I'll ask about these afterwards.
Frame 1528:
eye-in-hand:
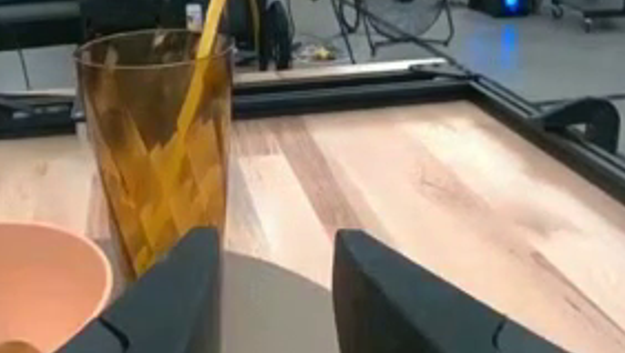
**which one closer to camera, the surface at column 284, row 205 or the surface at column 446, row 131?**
surface at column 284, row 205

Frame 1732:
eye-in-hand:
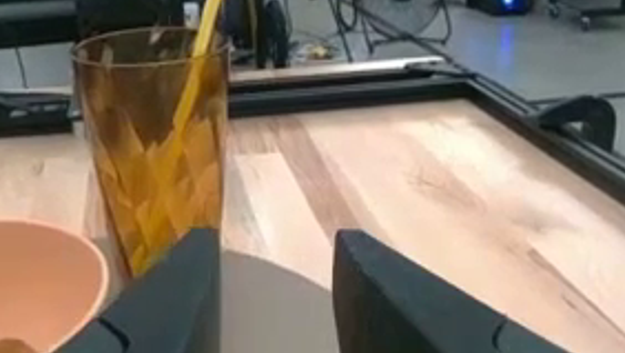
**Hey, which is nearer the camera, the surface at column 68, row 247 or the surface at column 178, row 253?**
surface at column 178, row 253

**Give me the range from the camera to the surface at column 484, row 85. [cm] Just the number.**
79.0

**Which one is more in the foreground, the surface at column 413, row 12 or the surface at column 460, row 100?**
surface at column 460, row 100

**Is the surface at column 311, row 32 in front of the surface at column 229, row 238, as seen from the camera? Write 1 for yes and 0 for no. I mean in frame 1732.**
0

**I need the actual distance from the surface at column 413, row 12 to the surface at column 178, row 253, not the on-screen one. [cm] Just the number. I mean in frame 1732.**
441.5

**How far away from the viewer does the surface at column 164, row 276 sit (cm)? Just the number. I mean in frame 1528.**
8.6

